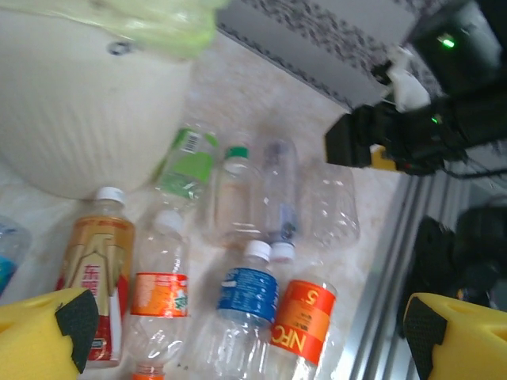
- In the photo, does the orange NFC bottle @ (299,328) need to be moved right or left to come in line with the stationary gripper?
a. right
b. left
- b
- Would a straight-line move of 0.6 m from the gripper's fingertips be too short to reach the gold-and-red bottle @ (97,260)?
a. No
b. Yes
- a
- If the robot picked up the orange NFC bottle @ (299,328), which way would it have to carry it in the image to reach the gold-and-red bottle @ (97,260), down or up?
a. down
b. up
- b
